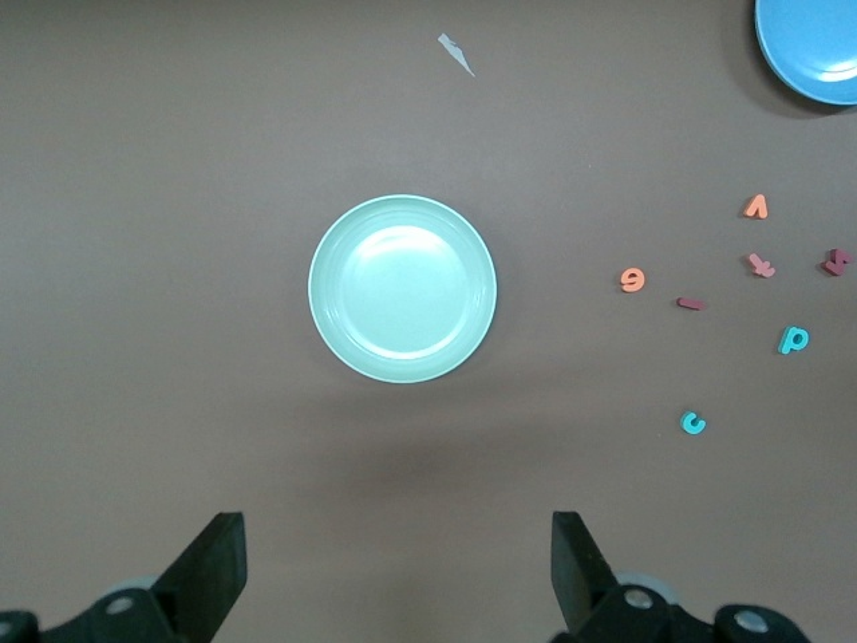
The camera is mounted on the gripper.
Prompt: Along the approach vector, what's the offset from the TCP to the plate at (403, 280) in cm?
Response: 40.6 centimeters

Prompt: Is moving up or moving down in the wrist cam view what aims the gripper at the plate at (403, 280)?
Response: Up

